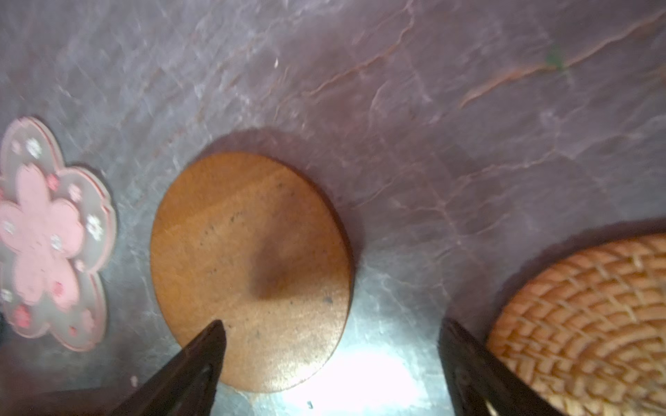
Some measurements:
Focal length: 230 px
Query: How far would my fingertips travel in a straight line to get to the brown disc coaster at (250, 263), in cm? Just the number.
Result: 4.6
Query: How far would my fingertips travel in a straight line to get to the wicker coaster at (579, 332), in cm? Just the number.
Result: 8.8
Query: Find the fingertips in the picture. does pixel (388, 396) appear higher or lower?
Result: lower
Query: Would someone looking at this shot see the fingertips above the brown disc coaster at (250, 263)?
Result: no
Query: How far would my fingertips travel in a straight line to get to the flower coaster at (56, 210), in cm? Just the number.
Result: 20.1
